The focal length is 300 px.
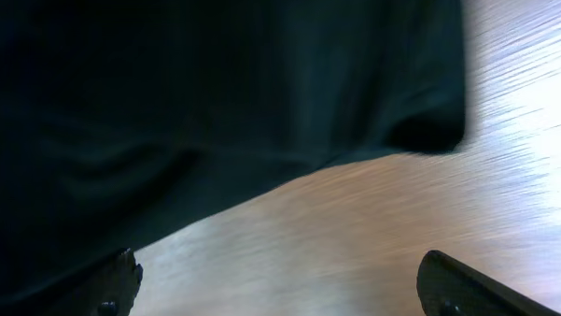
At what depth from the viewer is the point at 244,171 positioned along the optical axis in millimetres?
188

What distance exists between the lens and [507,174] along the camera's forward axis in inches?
6.53

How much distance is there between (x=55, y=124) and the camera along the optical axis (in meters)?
0.195

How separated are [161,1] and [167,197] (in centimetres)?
12.3

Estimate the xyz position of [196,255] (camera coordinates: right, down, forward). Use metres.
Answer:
(-0.070, 0.081, 0.253)

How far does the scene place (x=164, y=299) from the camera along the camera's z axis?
298 millimetres

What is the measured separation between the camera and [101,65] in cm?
16.6

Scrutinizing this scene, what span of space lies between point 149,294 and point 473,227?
0.288m

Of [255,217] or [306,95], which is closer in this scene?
[306,95]

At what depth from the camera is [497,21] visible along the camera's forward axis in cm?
13.0

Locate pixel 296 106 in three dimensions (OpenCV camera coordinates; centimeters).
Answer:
(0.8, -2.6, 15.5)

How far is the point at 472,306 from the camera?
0.235 feet

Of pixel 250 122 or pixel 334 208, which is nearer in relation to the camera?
pixel 250 122

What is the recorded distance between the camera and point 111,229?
0.236 metres

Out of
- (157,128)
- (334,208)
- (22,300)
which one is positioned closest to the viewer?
(157,128)

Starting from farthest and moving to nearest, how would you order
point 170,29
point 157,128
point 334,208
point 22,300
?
point 22,300
point 334,208
point 157,128
point 170,29

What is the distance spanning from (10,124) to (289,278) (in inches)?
9.11

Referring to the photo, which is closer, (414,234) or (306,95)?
(306,95)

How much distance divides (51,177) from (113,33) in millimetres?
136

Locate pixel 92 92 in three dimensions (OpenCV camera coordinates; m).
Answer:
(-0.110, -0.039, 0.176)

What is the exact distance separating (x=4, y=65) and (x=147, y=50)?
4.04 inches

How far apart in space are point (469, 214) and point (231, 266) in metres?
0.178

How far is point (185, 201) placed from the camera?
0.208m
